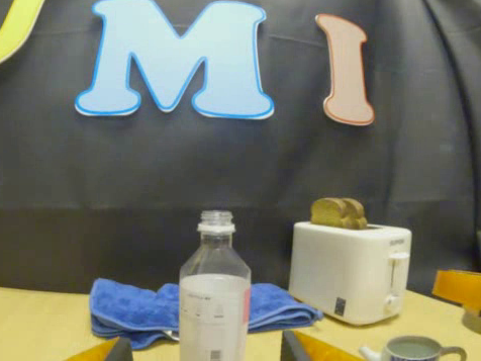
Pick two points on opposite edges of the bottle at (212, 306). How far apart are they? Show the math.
Real size ≈ 6.0 cm
Edge pixels: (180, 306), (249, 306)
Size in pixels = 249 - 180 = 69 px
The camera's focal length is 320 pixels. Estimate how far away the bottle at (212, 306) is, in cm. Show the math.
Depth = focal length * real size / size in pixels = 320 * 6.0 / 69 = 27.8 cm
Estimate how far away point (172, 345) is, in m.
0.388
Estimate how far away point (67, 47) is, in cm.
58.8
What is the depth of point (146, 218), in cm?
58.3
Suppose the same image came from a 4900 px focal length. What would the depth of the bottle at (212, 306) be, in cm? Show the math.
Depth = focal length * real size / size in pixels = 4900 * 6.0 / 69 = 426.1 cm
